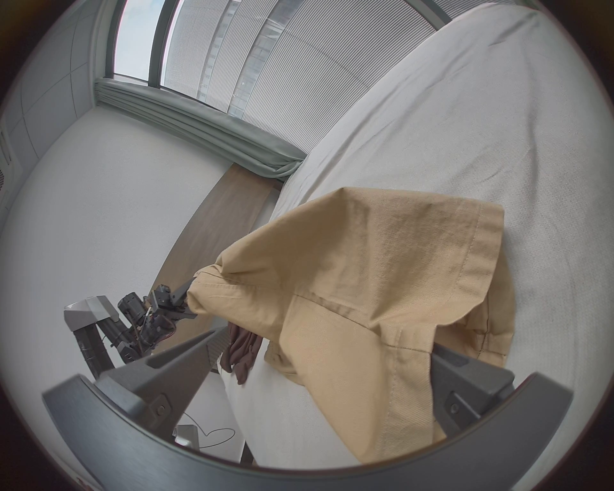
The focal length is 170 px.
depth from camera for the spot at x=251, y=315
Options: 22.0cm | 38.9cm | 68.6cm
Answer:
22.0cm
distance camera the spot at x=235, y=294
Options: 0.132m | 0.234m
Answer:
0.234m
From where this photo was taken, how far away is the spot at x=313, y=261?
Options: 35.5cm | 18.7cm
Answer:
18.7cm
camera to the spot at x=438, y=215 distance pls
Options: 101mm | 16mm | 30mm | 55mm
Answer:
101mm
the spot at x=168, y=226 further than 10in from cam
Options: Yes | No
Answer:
Yes
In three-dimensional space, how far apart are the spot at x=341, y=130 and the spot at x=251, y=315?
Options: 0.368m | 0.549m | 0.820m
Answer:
0.820m
